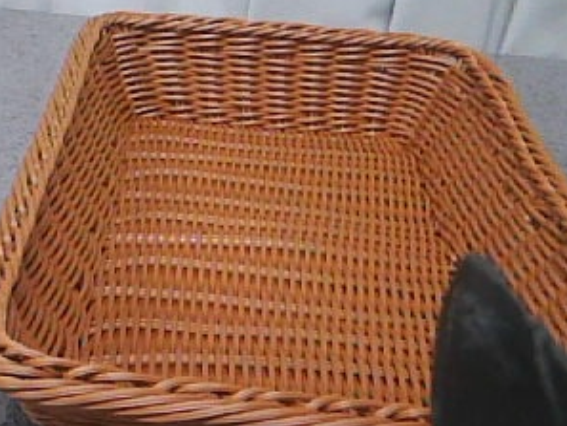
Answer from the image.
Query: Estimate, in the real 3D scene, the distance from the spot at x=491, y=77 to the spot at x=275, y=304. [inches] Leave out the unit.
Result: 7.9
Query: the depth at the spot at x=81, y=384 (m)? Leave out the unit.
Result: 0.273
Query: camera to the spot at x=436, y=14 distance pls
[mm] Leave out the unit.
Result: 757
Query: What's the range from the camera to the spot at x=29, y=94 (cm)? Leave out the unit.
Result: 59.2
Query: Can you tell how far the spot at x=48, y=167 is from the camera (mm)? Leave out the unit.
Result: 387
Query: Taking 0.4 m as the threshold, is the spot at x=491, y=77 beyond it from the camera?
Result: yes
